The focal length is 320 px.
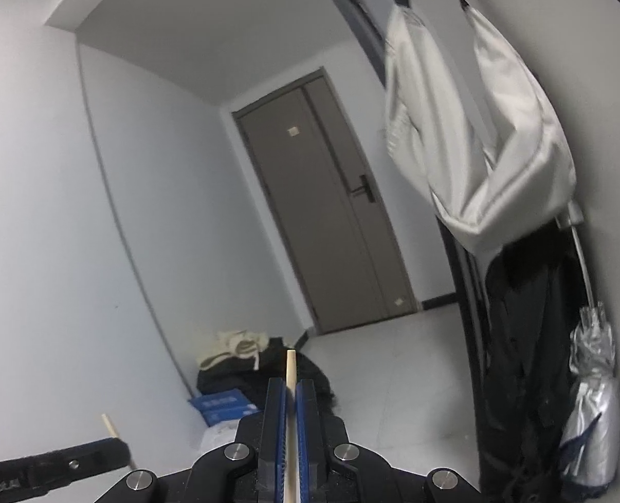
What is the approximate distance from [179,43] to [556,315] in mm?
2623

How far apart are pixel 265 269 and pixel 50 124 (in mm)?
1728

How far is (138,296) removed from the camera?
1168 millimetres

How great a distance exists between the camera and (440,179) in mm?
304

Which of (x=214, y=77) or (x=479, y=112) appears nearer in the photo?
(x=479, y=112)

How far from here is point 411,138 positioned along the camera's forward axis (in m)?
0.329

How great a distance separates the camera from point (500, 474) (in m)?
0.290

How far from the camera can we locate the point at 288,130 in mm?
2382

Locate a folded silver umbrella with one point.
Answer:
[593,412]

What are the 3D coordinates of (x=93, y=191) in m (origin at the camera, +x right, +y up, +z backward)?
(-0.898, 0.294, -1.104)

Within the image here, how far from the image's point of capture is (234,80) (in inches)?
94.91

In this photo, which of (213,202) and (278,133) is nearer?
(213,202)

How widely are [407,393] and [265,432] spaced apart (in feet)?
4.716

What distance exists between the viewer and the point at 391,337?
2.021m

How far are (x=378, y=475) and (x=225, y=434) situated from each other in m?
1.278

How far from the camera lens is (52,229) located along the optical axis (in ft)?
2.851

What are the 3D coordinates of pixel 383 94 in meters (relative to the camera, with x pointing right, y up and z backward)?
(0.542, 1.177, -2.105)

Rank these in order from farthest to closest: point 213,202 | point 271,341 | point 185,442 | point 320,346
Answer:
point 320,346, point 213,202, point 271,341, point 185,442
